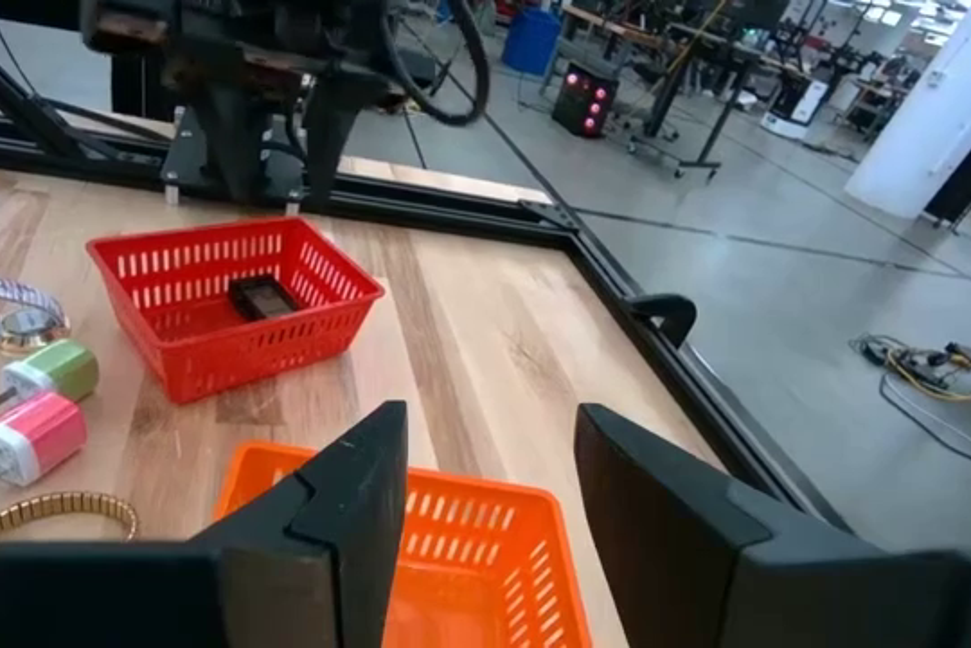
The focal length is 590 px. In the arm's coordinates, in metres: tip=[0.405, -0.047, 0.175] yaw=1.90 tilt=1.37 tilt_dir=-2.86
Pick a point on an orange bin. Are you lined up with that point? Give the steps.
Orange bin: pixel (486, 593)
Spot straight below the gripper: below the picture
Offset right in the picture: about 0.064 m
Offset up in the picture: about 0.093 m
Picture right, in the arm's axes = (cos(yaw), sin(yaw)) = (cos(1.90), sin(1.90)) = (-0.323, 0.946)
Picture up, in the arm's axes = (-sin(yaw), cos(yaw)) = (-0.946, -0.323)
Move = offset right * picture right + offset up * picture up = 0.064 * (-0.323, 0.946) + 0.093 * (-0.946, -0.323) = (-0.109, 0.031) m
Goal = tip + move = (0.405, -0.047) + (-0.109, 0.031) = (0.296, -0.016) m
Length of the move = sqrt((-0.109)^2 + 0.031^2) = 0.113 m
Lined up (within 0.02 m)? 0.113 >= 0.02, so no
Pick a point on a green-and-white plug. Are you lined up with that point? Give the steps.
Green-and-white plug: pixel (60, 369)
Spot straight below the gripper: below the picture
Offset right in the picture: about -0.176 m
Offset up in the picture: about 0.164 m
Picture right, in the arm's axes = (cos(yaw), sin(yaw)) = (cos(1.90), sin(1.90)) = (-0.323, 0.946)
Picture up, in the arm's axes = (-sin(yaw), cos(yaw)) = (-0.946, -0.323)
Move = offset right * picture right + offset up * picture up = -0.176 * (-0.323, 0.946) + 0.164 * (-0.946, -0.323) = (-0.098, -0.219) m
Goal = tip + move = (0.405, -0.047) + (-0.098, -0.219) = (0.307, -0.266) m
Length of the move = sqrt((-0.098)^2 + (-0.219)^2) = 0.240 m
Lined up (within 0.02 m)? 0.240 >= 0.02, so no
